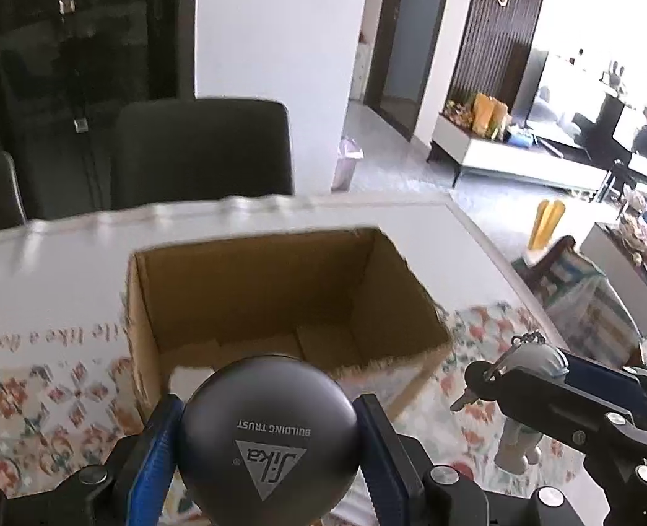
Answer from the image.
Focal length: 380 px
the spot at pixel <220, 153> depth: 29.4 inches
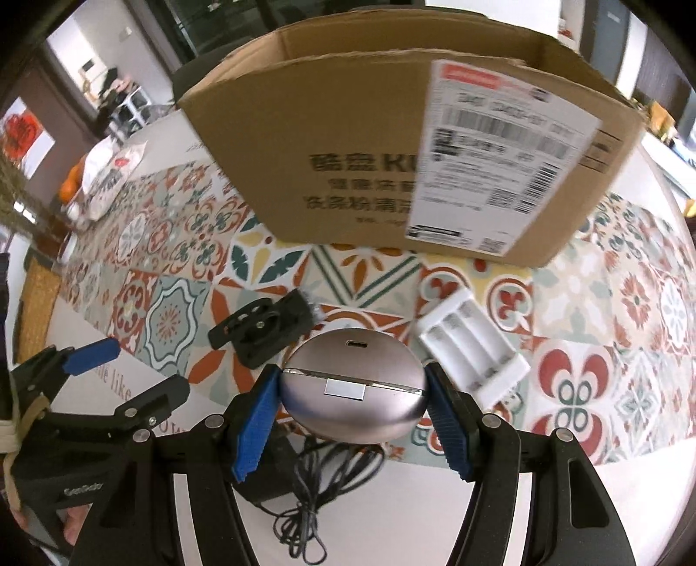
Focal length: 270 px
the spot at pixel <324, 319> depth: 7.7 inches
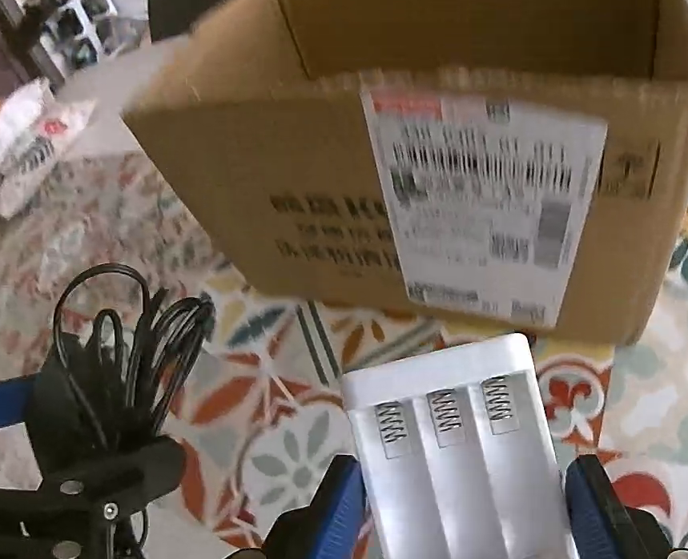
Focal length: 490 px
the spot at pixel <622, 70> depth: 9.1 inches
